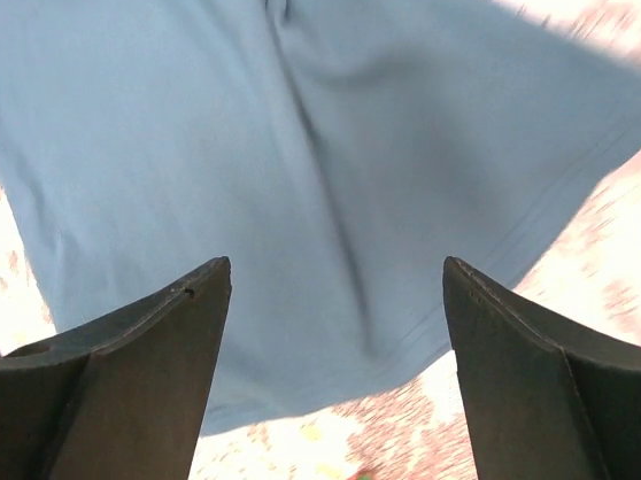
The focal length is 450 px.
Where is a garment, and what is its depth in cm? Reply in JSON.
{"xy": [314, 113], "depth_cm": 22.2}
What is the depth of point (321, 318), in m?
0.246
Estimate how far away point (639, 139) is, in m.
0.201
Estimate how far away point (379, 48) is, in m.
0.213
